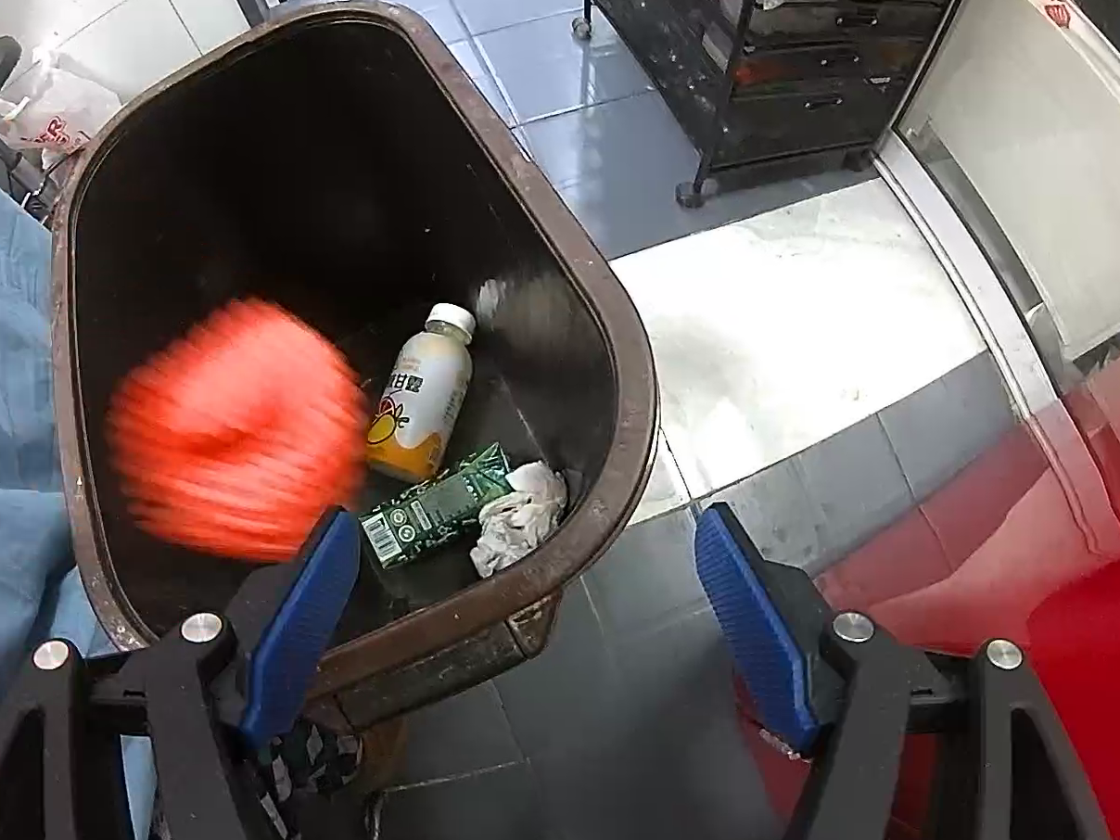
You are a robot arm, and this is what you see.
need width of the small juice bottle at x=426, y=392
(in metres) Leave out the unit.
0.060
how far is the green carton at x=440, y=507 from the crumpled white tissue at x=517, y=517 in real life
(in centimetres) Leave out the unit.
5.6
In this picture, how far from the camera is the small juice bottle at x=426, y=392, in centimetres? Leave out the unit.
42.6
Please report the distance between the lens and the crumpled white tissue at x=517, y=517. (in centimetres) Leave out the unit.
40.0
